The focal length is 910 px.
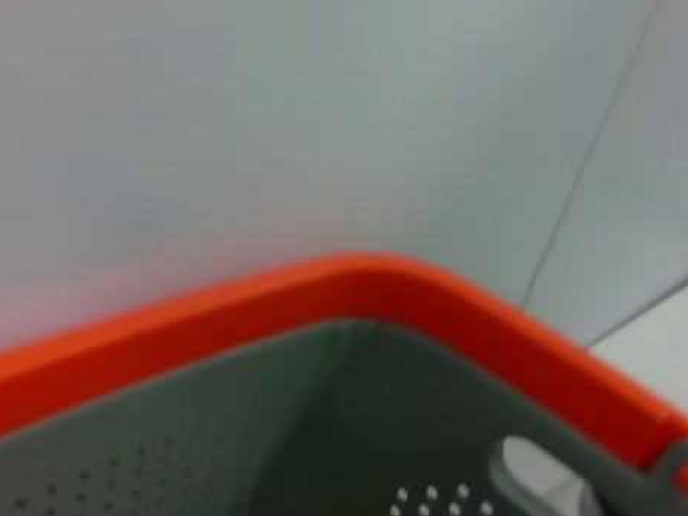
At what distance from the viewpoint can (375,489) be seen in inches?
13.88

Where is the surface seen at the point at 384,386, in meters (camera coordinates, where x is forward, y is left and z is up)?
(0.330, -0.014, -0.046)

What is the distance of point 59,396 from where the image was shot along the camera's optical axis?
0.246 metres

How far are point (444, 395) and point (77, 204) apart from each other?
14.9cm

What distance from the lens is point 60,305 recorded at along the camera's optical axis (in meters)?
0.248

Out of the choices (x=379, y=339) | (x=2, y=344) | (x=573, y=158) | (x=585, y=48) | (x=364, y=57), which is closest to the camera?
(x=2, y=344)

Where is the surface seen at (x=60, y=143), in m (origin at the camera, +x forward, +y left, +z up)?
(0.218, 0.068, 0.028)

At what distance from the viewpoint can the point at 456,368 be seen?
31.4 cm

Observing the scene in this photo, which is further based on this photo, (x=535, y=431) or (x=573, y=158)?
(x=573, y=158)

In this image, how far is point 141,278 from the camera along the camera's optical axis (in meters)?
0.264

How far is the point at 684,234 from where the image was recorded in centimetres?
63.0

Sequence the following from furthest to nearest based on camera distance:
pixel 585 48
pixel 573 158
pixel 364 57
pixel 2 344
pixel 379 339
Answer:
pixel 573 158, pixel 585 48, pixel 379 339, pixel 364 57, pixel 2 344

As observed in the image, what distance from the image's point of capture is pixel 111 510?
0.291 metres

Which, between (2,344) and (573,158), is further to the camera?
(573,158)

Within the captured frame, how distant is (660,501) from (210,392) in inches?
5.51

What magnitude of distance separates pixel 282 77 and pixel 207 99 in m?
0.026

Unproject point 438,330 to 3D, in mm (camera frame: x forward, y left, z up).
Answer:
(313, -32, -25)

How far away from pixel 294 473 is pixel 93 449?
0.340 feet

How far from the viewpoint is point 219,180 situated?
10.42 inches

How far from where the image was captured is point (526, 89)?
0.363 m

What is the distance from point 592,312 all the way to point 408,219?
266mm

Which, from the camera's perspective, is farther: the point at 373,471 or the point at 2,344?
the point at 373,471

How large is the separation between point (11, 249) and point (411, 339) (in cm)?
14.4
